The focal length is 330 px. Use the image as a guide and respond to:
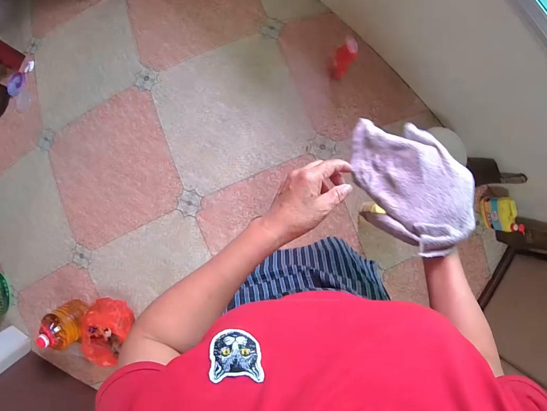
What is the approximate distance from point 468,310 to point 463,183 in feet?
0.646

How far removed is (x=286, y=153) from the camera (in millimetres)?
1309

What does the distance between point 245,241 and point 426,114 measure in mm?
1269

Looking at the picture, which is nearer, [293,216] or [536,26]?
[293,216]

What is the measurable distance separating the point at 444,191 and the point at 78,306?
147.6 centimetres

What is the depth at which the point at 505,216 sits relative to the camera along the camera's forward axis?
1.146 meters

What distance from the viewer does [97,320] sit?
113.1cm

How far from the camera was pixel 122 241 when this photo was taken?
1296 millimetres

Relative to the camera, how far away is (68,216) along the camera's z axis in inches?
50.83

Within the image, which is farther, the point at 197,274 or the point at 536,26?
the point at 536,26

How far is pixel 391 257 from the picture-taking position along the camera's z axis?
1.343 metres

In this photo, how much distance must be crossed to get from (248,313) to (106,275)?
128.6 centimetres

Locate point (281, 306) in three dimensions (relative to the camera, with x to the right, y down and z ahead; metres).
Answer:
(0.006, 0.086, 0.273)

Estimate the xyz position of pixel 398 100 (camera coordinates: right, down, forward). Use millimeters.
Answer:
(523, -460, 1288)

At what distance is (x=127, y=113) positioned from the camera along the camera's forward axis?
50.30 inches

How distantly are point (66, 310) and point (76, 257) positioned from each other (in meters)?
0.274

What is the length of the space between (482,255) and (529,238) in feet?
0.891

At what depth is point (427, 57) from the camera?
1.044 metres

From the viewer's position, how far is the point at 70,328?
109.1cm

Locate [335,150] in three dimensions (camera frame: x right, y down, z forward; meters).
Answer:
(0.248, -0.223, 1.308)
